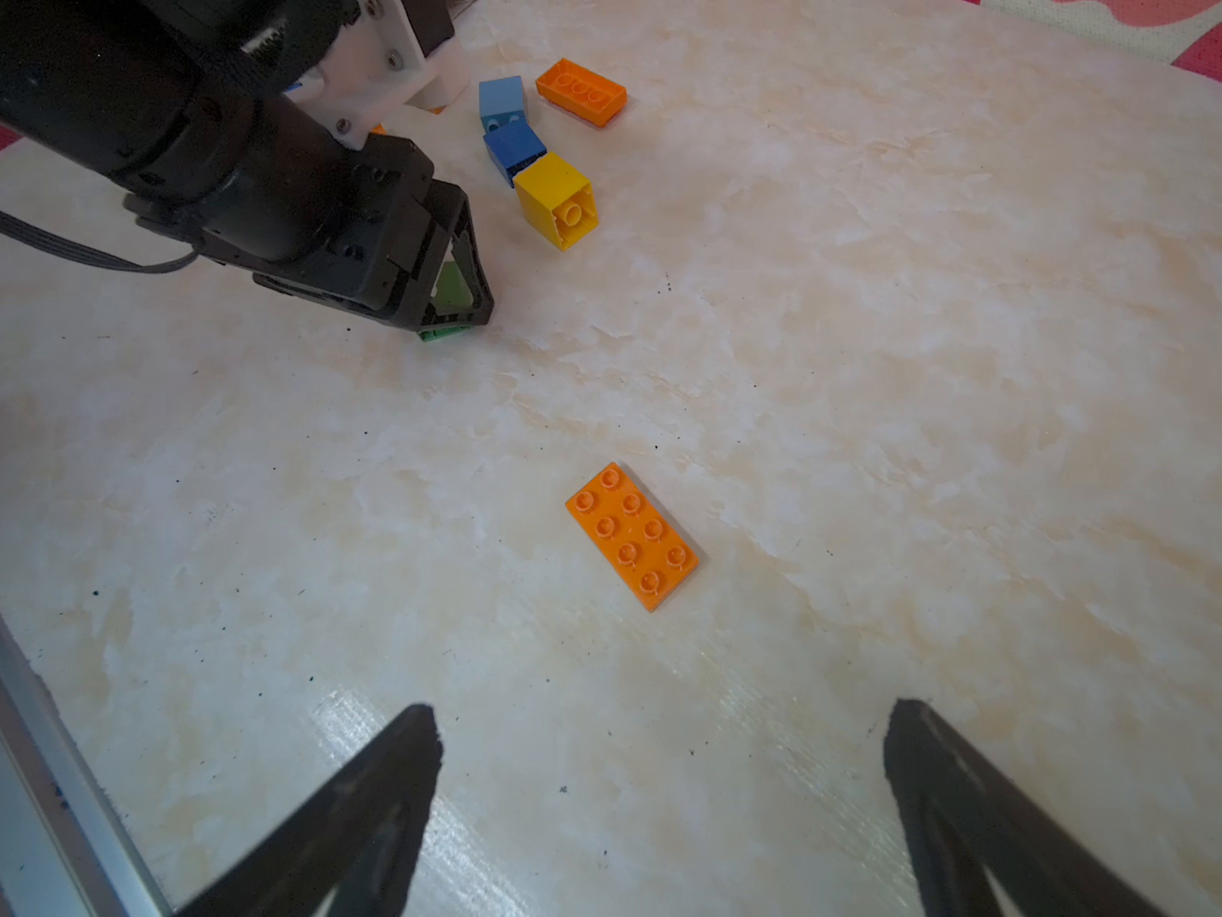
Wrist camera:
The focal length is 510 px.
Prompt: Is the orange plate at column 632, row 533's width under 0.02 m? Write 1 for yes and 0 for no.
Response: 0

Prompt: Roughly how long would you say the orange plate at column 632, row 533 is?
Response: 0.064 m

